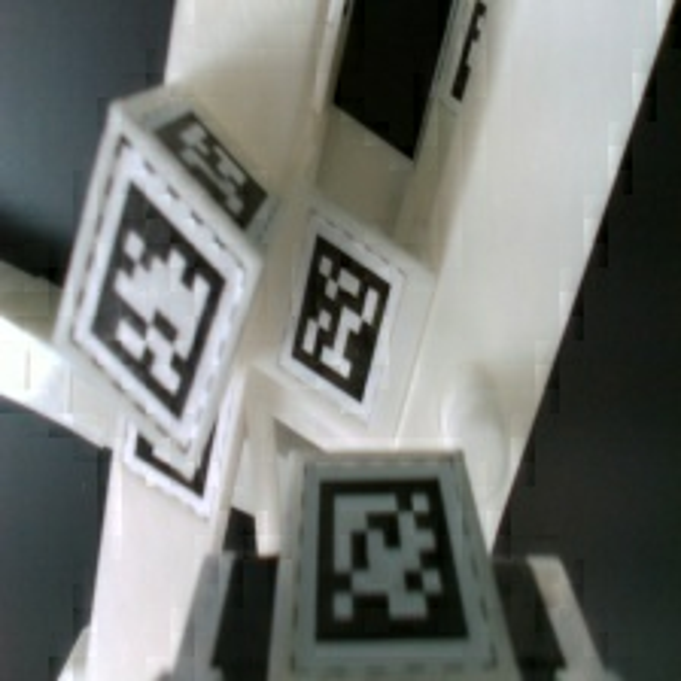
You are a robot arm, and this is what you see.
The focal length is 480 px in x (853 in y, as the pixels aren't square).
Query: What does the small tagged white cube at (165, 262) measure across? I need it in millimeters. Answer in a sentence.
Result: The breadth of the small tagged white cube at (165, 262) is about 33 millimeters.
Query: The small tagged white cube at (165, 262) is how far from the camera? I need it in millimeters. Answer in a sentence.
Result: The camera sees the small tagged white cube at (165, 262) at a depth of 88 millimeters.
